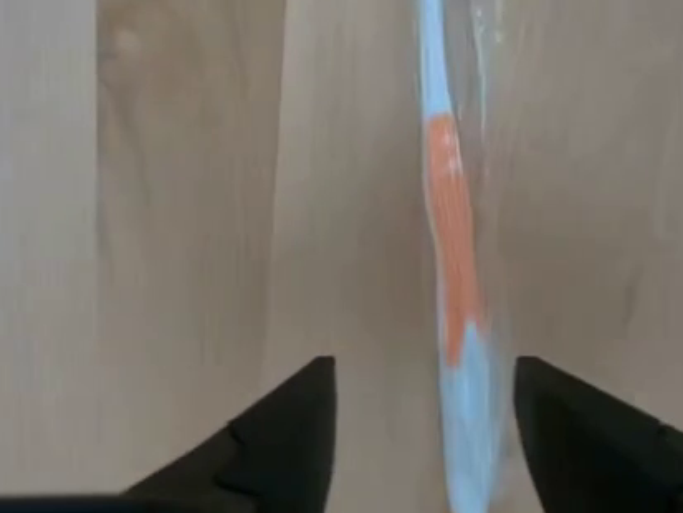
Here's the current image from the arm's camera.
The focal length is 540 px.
Give me the range from the camera to the orange toothbrush at column 453, row 353.

Close to 14 cm.

